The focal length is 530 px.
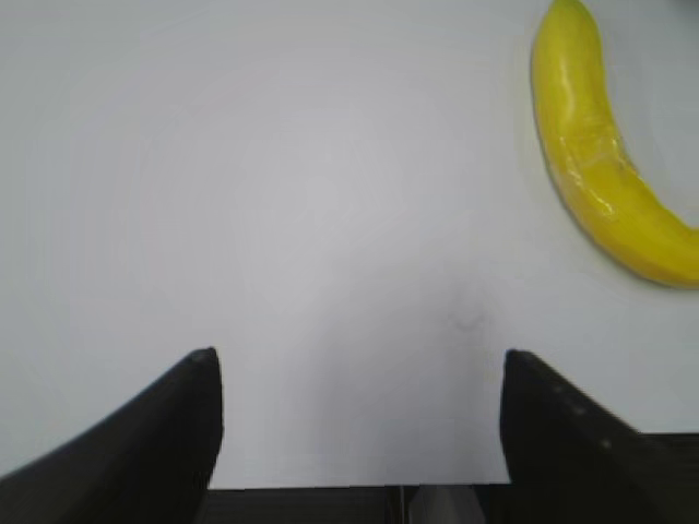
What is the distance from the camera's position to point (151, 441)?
84 mm

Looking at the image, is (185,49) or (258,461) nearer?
(258,461)

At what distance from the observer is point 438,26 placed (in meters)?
0.333

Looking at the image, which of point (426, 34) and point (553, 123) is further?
point (426, 34)

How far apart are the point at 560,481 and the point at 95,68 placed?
1.158ft

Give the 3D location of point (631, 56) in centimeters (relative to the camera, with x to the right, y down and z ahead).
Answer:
(16.5, -11.3, 32.0)

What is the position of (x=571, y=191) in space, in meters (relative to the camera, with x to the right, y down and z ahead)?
(0.116, -0.029, 0.286)

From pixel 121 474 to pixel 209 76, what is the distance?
0.992 feet

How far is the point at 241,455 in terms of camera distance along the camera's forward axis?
1.003 ft

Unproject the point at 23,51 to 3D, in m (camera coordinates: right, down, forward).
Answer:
(-0.210, -0.124, 0.344)

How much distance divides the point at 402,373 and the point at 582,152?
0.508ft

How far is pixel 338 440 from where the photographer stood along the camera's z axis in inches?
12.01

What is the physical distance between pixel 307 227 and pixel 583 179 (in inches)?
6.09

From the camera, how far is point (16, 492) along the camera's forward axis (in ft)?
0.219

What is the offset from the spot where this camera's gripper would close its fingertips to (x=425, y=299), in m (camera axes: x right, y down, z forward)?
(0.040, -0.001, 0.194)

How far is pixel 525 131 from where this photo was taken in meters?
0.322

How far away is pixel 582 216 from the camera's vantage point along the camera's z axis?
11.35 inches

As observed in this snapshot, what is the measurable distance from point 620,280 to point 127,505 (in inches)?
11.74

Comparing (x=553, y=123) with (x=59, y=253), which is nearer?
(x=553, y=123)

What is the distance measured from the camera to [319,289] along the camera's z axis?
31.7cm

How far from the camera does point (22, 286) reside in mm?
323

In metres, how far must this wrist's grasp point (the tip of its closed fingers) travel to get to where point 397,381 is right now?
0.195

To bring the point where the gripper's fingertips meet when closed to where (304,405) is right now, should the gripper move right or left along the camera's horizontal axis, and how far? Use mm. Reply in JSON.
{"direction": "left", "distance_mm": 30}

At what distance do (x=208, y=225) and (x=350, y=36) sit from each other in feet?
0.480

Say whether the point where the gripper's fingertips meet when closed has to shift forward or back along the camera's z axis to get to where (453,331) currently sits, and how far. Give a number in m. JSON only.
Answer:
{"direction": "forward", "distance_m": 0.191}
